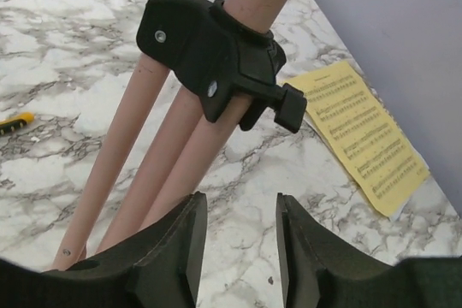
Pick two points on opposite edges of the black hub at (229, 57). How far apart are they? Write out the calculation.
Real span ≈ 3.2 cm
Opposite edges: (193, 93), (256, 32)
Span in the image = √((256 - 193)² + (93 - 32)²) = 88 px
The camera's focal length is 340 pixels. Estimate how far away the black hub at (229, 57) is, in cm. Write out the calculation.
Distance = focal length · real span / span in the image = 340 · 3.2 / 88 = 12.4 cm
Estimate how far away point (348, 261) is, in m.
0.075
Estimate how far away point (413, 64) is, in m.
0.686
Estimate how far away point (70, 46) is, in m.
0.444
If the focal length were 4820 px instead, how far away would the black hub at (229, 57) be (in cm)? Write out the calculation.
Distance = focal length · real span / span in the image = 4820 · 3.2 / 88 = 175.3 cm
